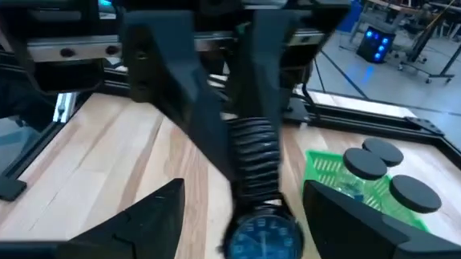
### The black watch located at 263,239 is the target. How far do I shift sideways and vertically to align?
Translate 0.7 centimetres right and 1.8 centimetres down.

### how far do I still have to push forward to be even with the green basket located at 324,161
Something like 24.5 centimetres.

### What left-right shift would put the TCP in line with the green basket located at 324,161?
13.8 centimetres right, approximately.

